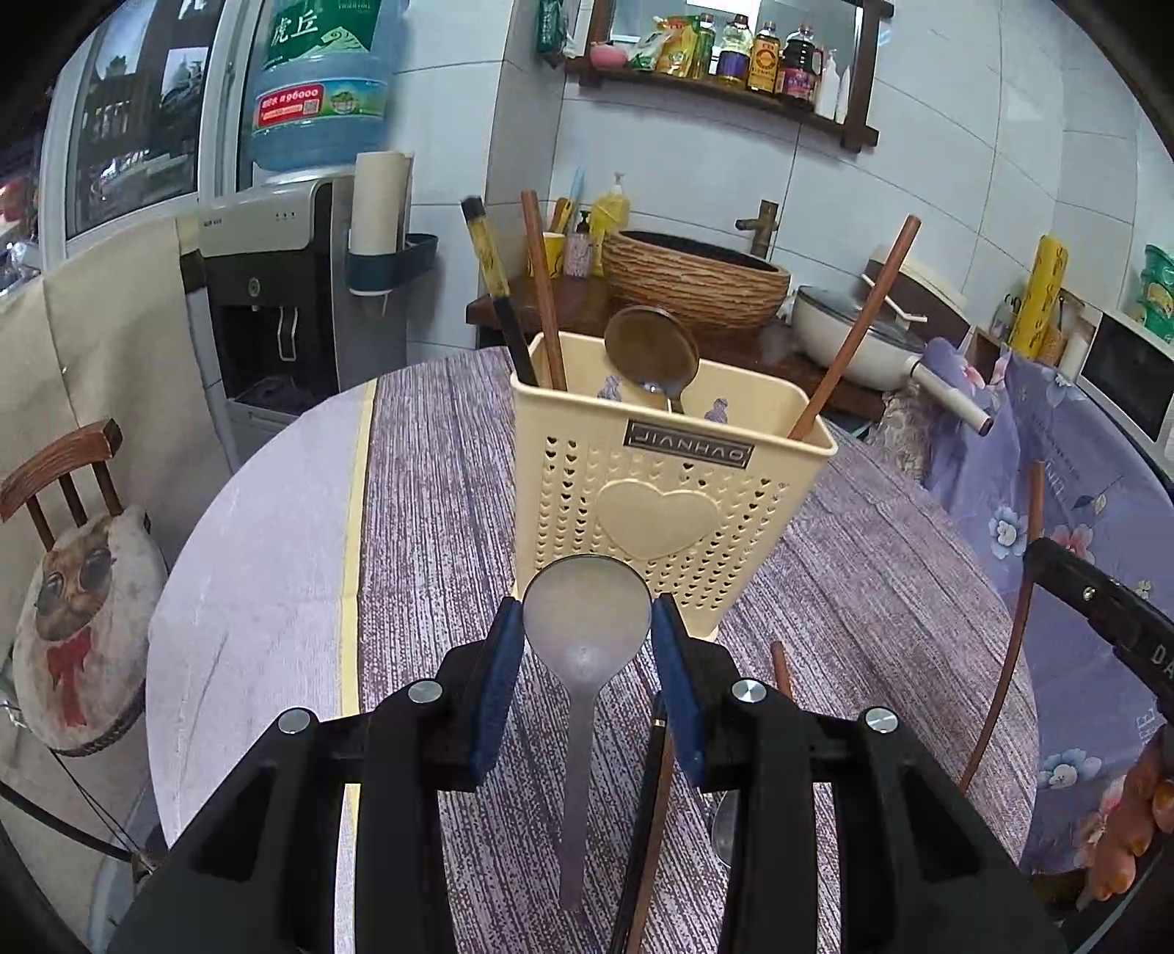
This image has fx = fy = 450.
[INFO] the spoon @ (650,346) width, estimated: 4.9 cm
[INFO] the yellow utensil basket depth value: 19.3 cm
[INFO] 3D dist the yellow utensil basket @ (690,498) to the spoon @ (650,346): 7.5 cm
